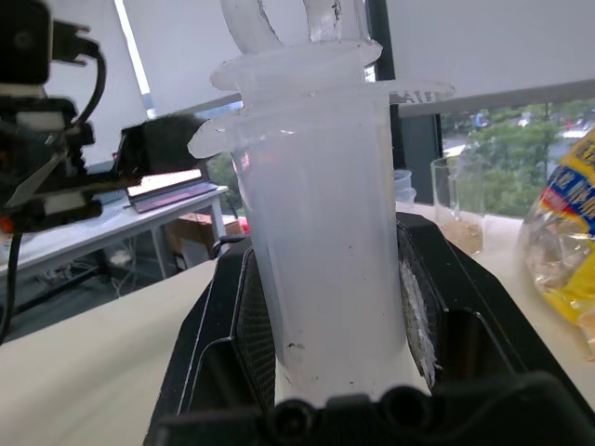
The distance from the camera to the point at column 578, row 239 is twenty-nine centimetres.
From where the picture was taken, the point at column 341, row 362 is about eight centimetres away.
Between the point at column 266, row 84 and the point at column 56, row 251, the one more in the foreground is the point at column 266, row 84.
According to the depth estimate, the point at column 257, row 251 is eight centimetres from the camera.
